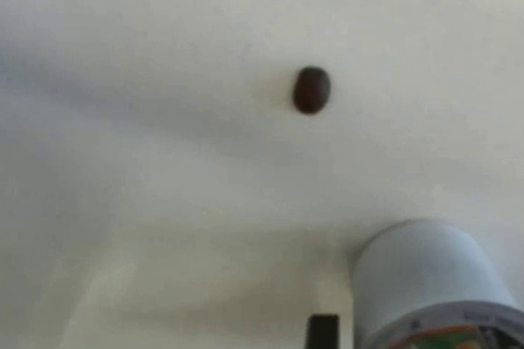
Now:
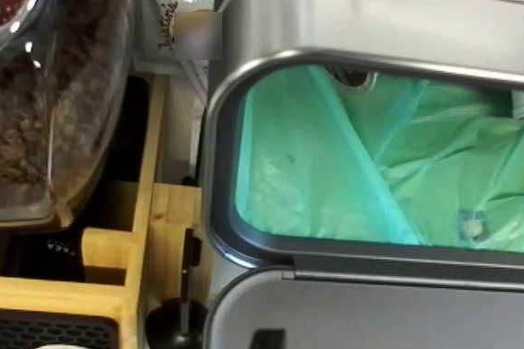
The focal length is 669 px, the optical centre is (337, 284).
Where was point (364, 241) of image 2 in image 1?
out of view
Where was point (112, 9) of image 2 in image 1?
out of view
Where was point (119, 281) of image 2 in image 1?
out of view
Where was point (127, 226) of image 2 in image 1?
out of view
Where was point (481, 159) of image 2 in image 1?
out of view
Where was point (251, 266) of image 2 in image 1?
out of view
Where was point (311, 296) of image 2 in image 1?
out of view
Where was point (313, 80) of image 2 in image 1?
out of view
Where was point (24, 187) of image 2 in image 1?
out of view
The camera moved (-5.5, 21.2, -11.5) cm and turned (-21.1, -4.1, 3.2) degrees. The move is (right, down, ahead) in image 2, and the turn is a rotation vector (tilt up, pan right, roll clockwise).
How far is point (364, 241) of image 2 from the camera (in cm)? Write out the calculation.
Match in image 1: out of view, so can't triangulate
Depth ≈ 30.2 cm
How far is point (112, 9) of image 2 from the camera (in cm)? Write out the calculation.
Match in image 1: out of view, so can't triangulate
Depth ≈ 30.3 cm
